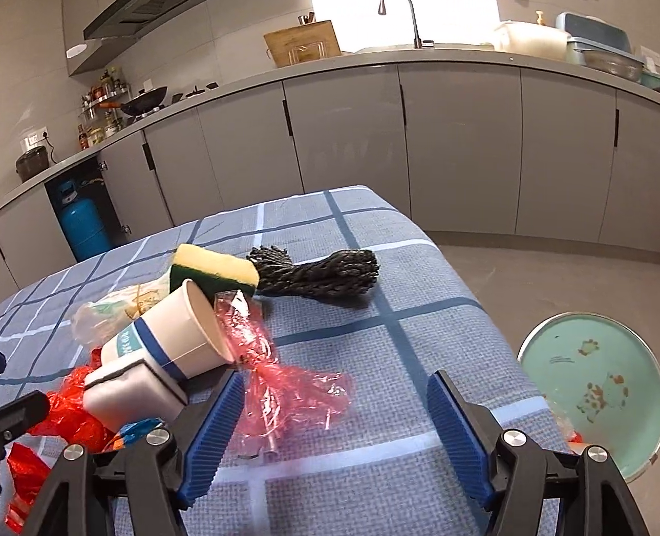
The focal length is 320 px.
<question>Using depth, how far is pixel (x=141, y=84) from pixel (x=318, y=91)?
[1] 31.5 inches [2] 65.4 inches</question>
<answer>2</answer>
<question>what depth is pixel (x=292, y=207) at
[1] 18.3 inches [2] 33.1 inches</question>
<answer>1</answer>
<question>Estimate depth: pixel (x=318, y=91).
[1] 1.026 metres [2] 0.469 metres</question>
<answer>1</answer>
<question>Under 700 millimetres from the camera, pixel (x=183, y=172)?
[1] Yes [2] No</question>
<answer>2</answer>
